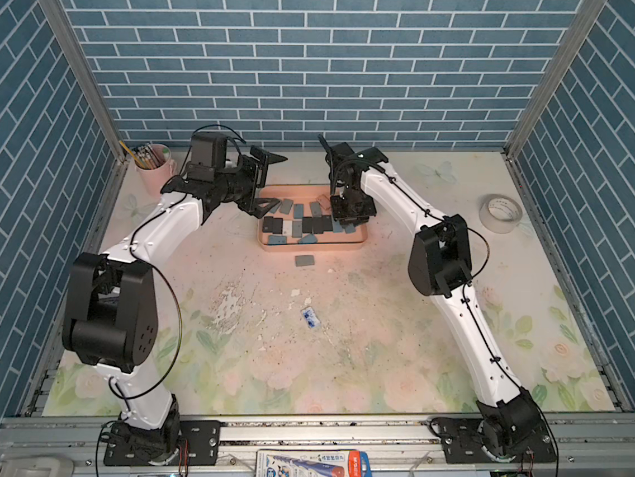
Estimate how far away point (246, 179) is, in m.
0.793
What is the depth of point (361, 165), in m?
0.801
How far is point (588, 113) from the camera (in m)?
0.955
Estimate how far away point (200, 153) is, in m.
0.714
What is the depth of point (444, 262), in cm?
70.0
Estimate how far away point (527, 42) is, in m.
1.010
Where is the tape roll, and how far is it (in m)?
(500, 214), 1.096 m
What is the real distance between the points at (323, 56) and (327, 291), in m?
0.575
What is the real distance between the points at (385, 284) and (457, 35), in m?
0.618
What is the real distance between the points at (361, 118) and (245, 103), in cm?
33.6
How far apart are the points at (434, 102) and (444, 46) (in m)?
0.168
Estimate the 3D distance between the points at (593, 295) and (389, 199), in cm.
59.1
